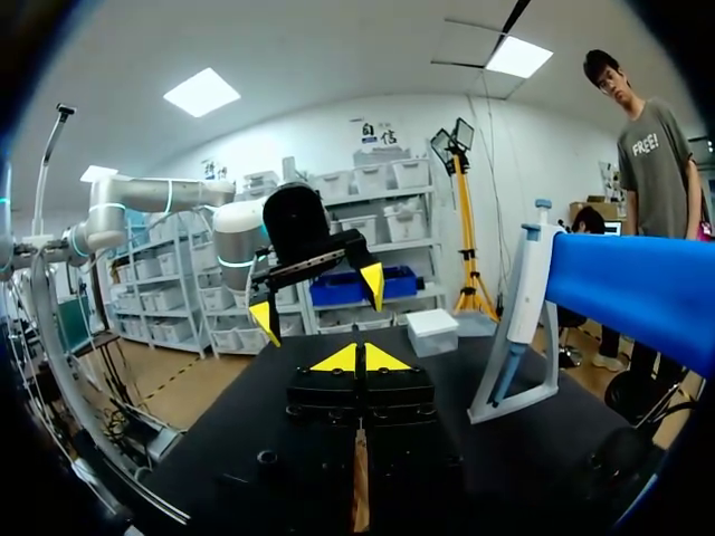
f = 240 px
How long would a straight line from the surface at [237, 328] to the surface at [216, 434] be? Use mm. 2008 mm
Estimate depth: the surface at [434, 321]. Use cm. 53.6 cm
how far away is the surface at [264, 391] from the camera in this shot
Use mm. 415 mm
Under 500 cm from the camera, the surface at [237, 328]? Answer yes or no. yes
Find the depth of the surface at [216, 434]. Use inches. 10.3 in
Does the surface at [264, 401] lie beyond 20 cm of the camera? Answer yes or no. yes
